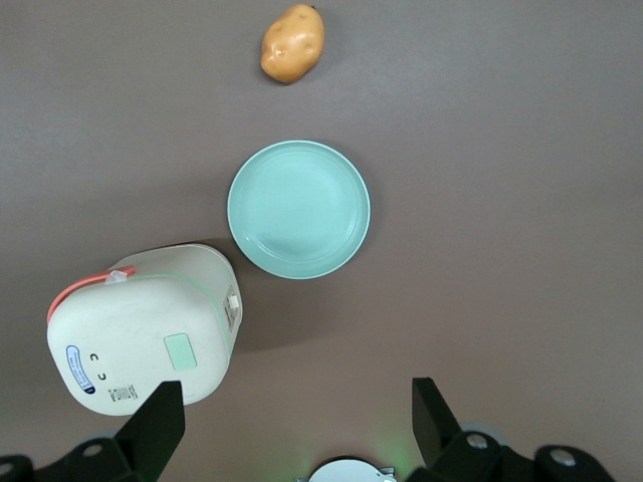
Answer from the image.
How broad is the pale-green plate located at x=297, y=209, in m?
0.201 m.
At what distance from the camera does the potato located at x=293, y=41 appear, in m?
0.454 m.
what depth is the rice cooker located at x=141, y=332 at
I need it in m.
0.414 m.
